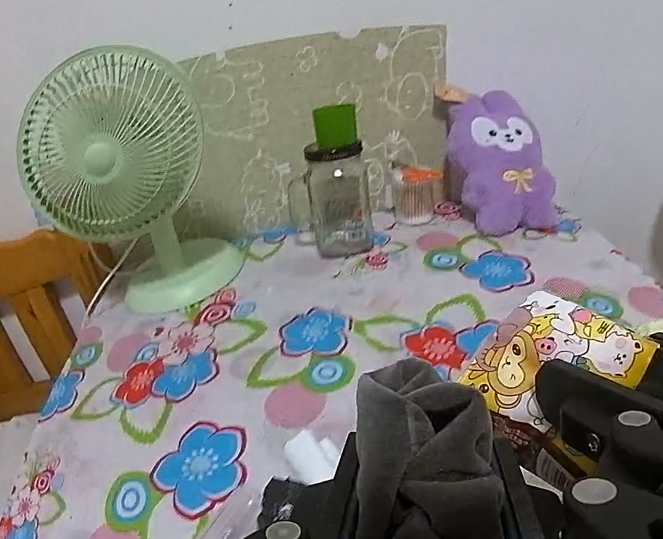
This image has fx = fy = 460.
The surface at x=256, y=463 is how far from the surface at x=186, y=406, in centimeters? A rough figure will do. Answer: 10 cm.
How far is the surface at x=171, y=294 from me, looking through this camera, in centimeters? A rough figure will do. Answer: 55 cm.
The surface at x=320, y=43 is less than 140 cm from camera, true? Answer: Yes.
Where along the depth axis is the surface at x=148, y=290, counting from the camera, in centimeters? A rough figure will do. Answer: 56 cm.
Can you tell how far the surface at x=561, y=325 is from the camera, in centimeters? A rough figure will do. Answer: 13 cm.
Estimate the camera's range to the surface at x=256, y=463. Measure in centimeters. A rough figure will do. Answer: 32 cm.
